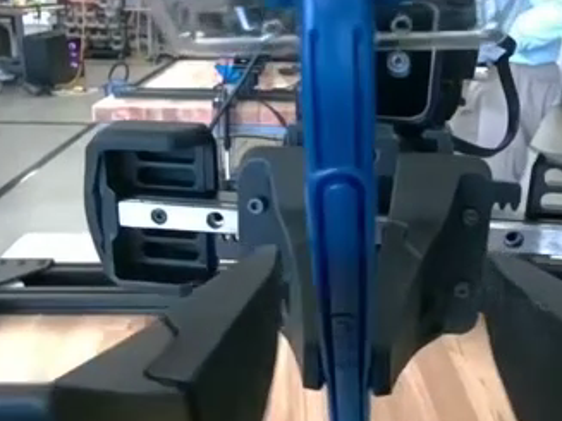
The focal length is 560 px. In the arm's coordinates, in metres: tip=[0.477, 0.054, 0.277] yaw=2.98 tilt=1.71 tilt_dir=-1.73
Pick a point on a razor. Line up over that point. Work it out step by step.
Razor: pixel (334, 217)
Where the gripper would land: (382, 363)
Gap right in the picture ≈ -0.010 m
Gap up in the picture ≈ -0.021 m, ignoring height (the point only appears above the landing spot because of the viewpoint)
Picture right, in the arm's axes = (cos(yaw), sin(yaw)) = (cos(2.98), sin(2.98)) = (-0.987, 0.161)
Picture up, in the arm's axes = (-sin(yaw), cos(yaw)) = (-0.161, -0.987)
Move = gap right · picture right + gap up · picture up = -0.010 · (-0.987, 0.161) + (-0.021) · (-0.161, -0.987) = (0.013, 0.019) m
Goal = tip + move = (0.477, 0.054) + (0.013, 0.019) = (0.490, 0.073) m
Length of the move = √(0.013² + 0.019²) = 0.023 m
Already lined up (within 0.02 m)? 0.023 ≥ 0.02, so no
